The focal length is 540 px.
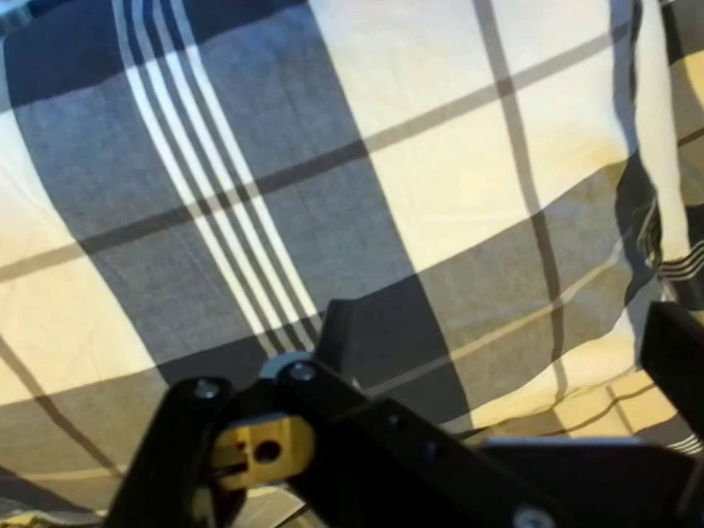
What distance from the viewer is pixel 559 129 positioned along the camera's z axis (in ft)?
0.935

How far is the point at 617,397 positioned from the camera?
61.6 cm

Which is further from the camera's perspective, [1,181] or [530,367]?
[530,367]

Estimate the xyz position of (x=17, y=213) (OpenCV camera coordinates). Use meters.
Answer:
(-0.170, -0.026, 0.290)

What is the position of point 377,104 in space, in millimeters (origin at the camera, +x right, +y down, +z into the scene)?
(13, -80, 271)

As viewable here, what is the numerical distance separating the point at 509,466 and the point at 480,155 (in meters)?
0.221

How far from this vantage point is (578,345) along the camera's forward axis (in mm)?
380

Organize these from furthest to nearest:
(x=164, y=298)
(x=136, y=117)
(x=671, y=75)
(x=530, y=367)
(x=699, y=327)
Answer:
(x=671, y=75), (x=530, y=367), (x=164, y=298), (x=136, y=117), (x=699, y=327)

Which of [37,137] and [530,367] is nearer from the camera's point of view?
[37,137]

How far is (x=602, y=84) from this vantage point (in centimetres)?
28.7

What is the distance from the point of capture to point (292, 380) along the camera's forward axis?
11.3cm

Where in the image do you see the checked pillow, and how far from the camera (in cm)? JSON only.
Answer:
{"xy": [317, 147], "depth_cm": 27.6}

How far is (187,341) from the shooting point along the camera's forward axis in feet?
1.027

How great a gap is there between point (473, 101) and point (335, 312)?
0.173 meters

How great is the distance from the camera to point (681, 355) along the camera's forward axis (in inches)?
5.20

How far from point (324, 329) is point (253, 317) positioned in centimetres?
17.7

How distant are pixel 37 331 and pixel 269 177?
0.526ft

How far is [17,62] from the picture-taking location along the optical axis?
0.942 ft
